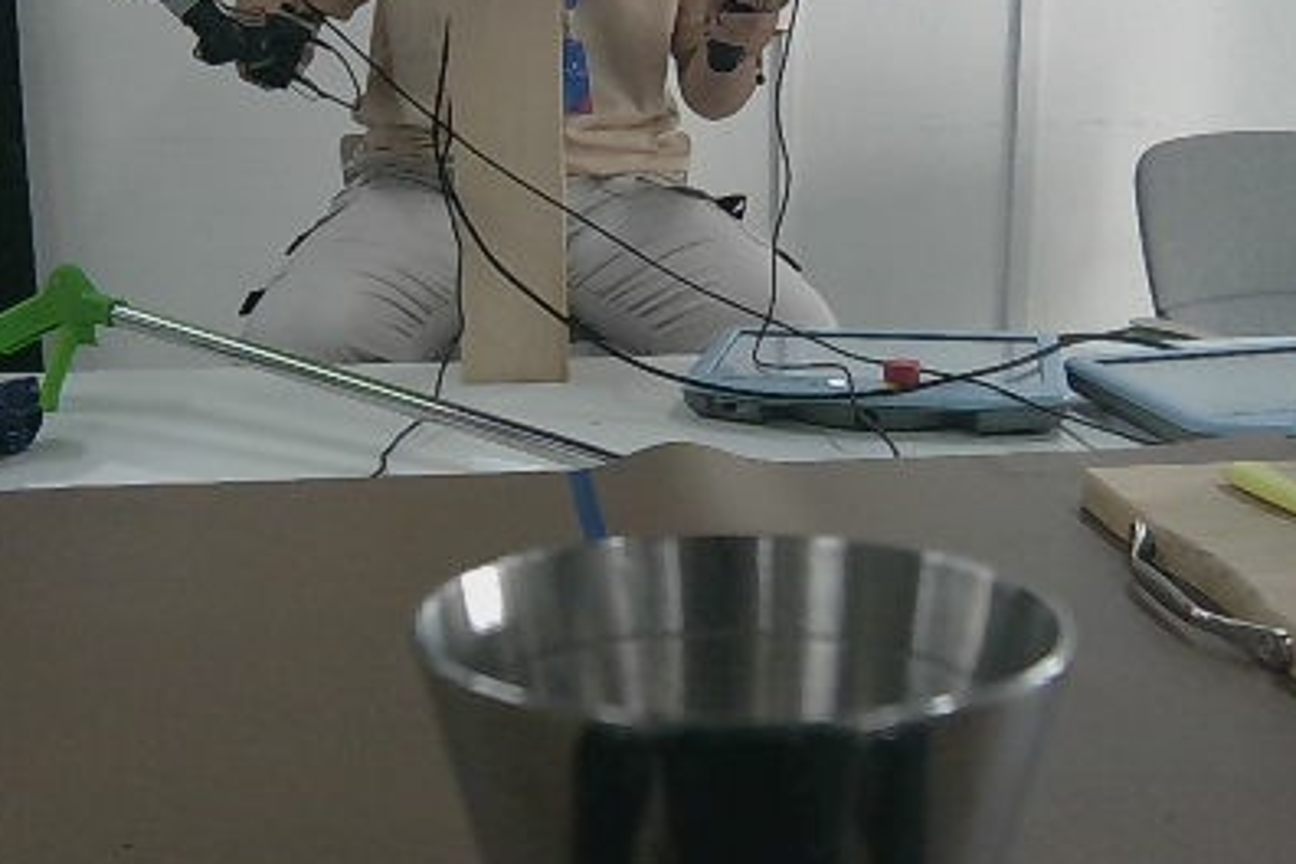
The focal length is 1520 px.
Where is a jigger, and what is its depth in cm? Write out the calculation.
Pixel: (682, 846)
Edge pixels: (472, 821), (1016, 821)
Size in the image = 1016 - 472 = 544 px
True size: about 8.1 cm
Depth = focal length * true size / size in the image = 1520 * 8.1 / 544 = 22.6 cm
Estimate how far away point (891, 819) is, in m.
0.21
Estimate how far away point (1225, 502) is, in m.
0.61
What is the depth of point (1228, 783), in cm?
42.5
